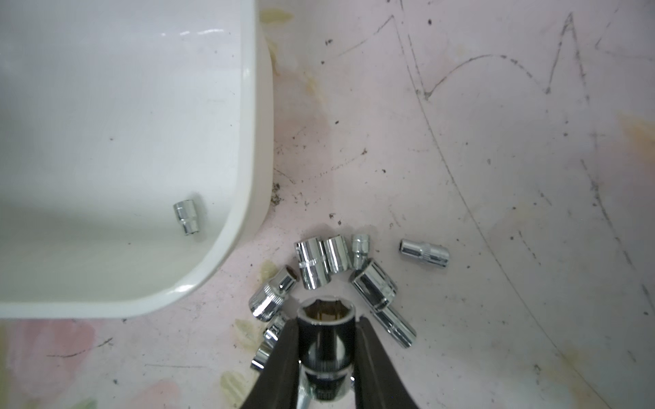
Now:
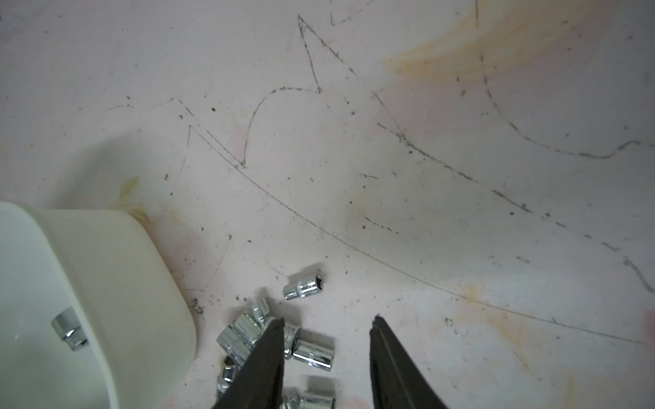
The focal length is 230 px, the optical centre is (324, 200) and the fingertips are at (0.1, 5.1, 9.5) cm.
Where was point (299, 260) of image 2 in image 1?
[426, 224]
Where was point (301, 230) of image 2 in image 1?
[447, 198]
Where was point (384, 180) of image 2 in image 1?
[556, 211]
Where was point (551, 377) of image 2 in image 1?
out of view
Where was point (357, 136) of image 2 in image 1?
[556, 156]
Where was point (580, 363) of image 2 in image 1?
out of view
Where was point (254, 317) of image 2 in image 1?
[351, 247]
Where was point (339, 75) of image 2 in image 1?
[573, 93]
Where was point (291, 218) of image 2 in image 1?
[445, 181]
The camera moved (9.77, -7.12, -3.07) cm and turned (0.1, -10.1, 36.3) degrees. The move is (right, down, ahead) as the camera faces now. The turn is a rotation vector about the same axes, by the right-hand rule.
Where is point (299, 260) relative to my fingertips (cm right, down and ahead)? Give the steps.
In image 1: (426, 224)
Lens distortion: small
With the camera's turn undone = (426, 224) rotated by (-0.1, 10.1, -36.3) degrees = (470, 142)
Shift in x = 470 − 299 = 171 px
Pixels from centre = 470 − 324 = 146 px
Depth = (focal length × move right − pixels from centre × move ahead) / shift = (230 × 9.77 − 146 × (-3.07)) / 171 = (2247.1 − (-448.22)) / 171 = 2695.32 / 171 = 15.8 cm
Right of the camera ≈ -1.7 cm
Down from the camera ≈ 3.8 cm
From the fingertips = (right, down, depth) − fingertips = (-1.7, 3.8, 15.8) − (0.1, 5.1, 9.5) = (-1.8, -1.3, 6.3) cm
Is that point where the fingertips would close? no
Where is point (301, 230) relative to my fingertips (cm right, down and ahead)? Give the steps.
In image 1: (447, 198)
Lens distortion: small
With the camera's turn undone = (447, 198) rotated by (-0.1, 10.1, -36.3) degrees = (473, 104)
Shift in x = 473 − 301 = 172 px
Pixels from centre = 473 − 324 = 149 px
Depth = (focal length × move right − pixels from centre × move ahead) / shift = (230 × 9.77 − 149 × (-3.07)) / 172 = (2247.1 − (-457.43)) / 172 = 2704.53 / 172 = 15.7 cm
Right of the camera ≈ -1.6 cm
Down from the camera ≈ 1.9 cm
From the fingertips = (right, down, depth) − fingertips = (-1.6, 1.9, 15.7) − (0.1, 5.1, 9.5) = (-1.7, -3.2, 6.2) cm
Is that point where the fingertips would close? no
